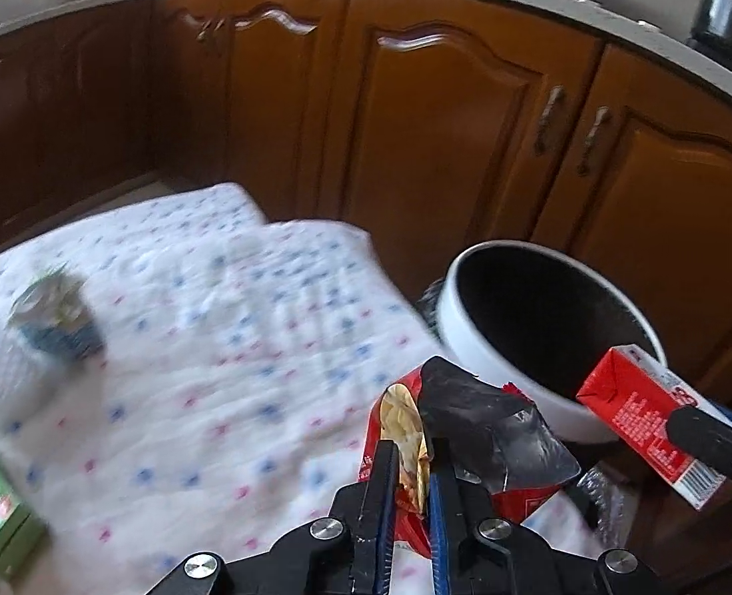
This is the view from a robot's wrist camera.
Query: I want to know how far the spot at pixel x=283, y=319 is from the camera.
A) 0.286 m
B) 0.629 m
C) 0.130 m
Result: A) 0.286 m
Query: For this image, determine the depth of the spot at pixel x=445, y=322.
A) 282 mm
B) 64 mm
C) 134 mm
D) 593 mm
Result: A) 282 mm
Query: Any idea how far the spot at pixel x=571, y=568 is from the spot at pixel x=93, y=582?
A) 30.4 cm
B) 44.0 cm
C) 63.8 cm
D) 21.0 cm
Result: D) 21.0 cm
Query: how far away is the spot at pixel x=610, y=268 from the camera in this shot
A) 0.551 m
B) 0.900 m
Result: A) 0.551 m
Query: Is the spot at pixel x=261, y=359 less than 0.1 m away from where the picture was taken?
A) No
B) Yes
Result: A) No
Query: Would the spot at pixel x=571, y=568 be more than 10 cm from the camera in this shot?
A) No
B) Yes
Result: A) No
